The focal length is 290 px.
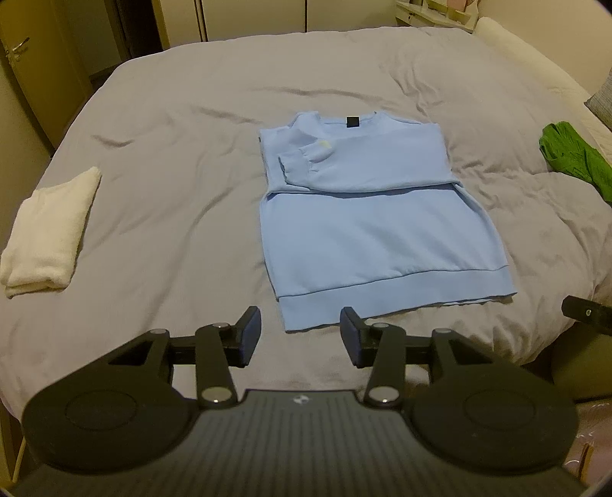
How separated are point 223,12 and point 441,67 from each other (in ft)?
5.797

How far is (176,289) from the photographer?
0.427 meters

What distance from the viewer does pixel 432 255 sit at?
43.5 cm

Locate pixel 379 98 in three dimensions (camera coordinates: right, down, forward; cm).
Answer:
(22.1, -42.9, 72.7)

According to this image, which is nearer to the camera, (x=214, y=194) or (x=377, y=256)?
(x=377, y=256)

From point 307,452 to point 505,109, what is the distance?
0.994 metres

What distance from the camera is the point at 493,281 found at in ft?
1.376

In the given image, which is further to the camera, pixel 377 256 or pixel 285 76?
pixel 285 76

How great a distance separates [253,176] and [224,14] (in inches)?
77.54

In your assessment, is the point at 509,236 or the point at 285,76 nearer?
the point at 509,236

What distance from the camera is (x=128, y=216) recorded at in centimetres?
50.6

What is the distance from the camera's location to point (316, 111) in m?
0.677

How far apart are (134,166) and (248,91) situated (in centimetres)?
39.4

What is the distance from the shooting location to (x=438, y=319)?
0.396m

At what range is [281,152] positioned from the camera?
0.597 metres

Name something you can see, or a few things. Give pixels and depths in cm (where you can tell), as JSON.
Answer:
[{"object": "grey bed cover", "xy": [161, 199], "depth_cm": 52.6}, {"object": "light blue sweatshirt", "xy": [367, 214], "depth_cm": 48.8}, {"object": "folded white towel", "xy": [46, 237]}]

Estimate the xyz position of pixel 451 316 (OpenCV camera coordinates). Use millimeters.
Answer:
(236, 114, 398)

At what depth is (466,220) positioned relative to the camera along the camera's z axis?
49.1 centimetres
